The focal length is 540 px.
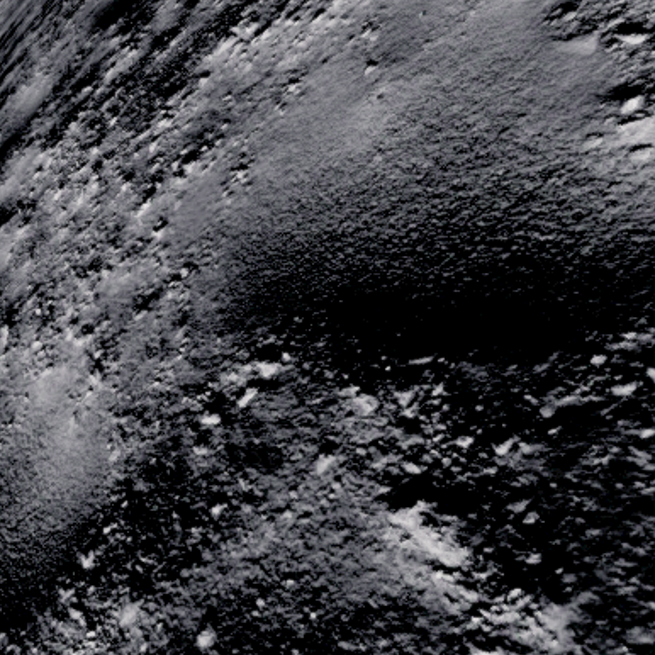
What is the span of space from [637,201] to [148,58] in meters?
3.11

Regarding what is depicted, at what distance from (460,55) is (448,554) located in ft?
3.99

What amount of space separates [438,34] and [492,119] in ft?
1.48

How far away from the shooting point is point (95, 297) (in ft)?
7.55

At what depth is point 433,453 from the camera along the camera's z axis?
98cm

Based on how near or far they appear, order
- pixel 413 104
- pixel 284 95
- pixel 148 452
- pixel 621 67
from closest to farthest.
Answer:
1. pixel 621 67
2. pixel 413 104
3. pixel 148 452
4. pixel 284 95

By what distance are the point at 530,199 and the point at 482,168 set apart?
6.5 inches

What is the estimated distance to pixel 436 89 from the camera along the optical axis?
1397 millimetres

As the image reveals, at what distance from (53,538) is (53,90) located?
13.1 ft

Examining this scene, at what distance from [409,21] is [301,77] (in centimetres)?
47

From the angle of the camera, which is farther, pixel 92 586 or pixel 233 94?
pixel 233 94

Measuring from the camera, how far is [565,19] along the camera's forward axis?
118 cm

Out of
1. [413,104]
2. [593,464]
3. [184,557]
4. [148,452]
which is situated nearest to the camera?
[593,464]

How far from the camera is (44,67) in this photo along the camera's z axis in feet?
17.0

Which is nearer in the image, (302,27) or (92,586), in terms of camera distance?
(92,586)

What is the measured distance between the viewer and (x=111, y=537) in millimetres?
1545

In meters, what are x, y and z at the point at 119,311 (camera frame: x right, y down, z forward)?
(-0.75, -0.07, 2.10)

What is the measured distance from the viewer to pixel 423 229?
122 centimetres

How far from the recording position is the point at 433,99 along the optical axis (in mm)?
1389

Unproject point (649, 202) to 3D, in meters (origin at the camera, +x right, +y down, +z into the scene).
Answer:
(0.56, -0.22, 0.88)

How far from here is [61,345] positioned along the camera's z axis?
2.32 m

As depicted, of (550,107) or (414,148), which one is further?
(414,148)

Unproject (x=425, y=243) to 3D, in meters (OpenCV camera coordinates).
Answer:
(0.23, -0.19, 1.20)
